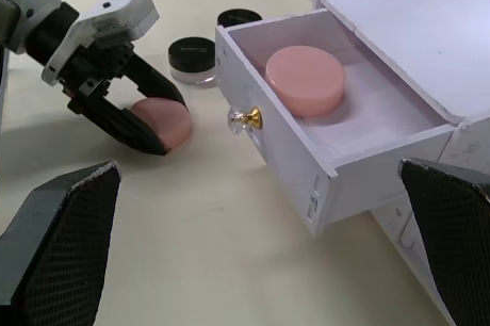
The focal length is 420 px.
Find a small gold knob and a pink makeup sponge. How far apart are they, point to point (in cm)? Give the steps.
Small gold knob: pixel (241, 120), depth: about 24.5 cm
Pink makeup sponge: pixel (305, 76), depth: about 26.9 cm
Difference across the image: about 5.1 cm
Depth difference = 26.9 - 24.5 = 2.4 cm
Total distance = sqrt(difference across the image^2 + depth difference^2) = sqrt(5.1^2 + 2.4^2) = 5.6 cm
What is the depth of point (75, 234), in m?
0.074
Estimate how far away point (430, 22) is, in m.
0.278
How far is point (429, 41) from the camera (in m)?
0.260
